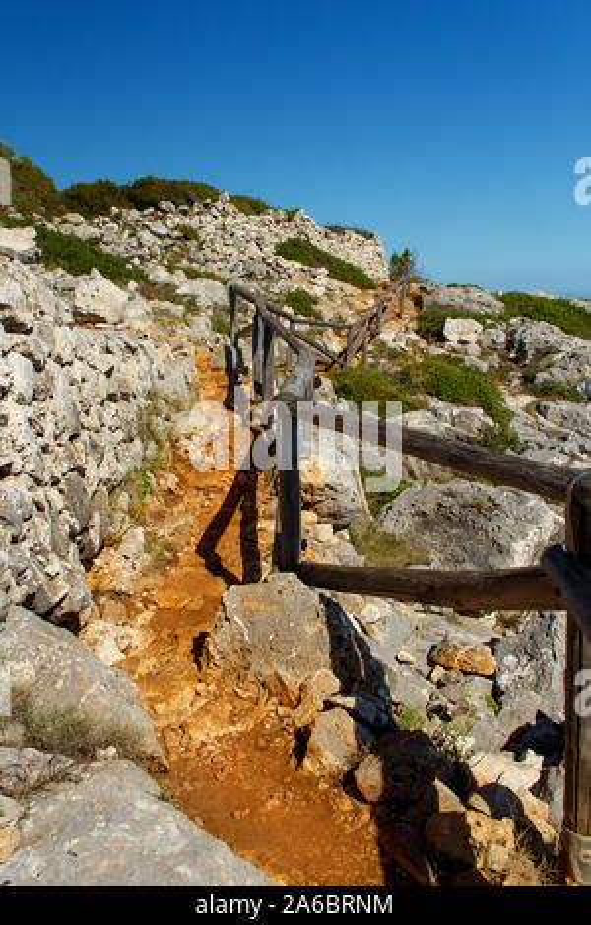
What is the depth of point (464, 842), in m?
2.492
